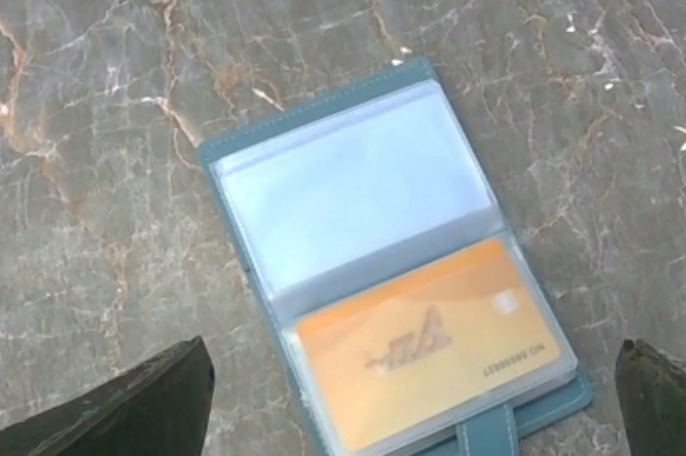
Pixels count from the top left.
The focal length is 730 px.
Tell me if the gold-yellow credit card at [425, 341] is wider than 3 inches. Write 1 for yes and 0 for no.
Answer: 0
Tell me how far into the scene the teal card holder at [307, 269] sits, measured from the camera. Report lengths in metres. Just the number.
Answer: 0.273
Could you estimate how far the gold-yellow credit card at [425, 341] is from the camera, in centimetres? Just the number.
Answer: 26.6
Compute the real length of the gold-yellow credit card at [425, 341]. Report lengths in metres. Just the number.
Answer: 0.086
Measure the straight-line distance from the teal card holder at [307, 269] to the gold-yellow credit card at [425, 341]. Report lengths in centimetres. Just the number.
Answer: 5.2
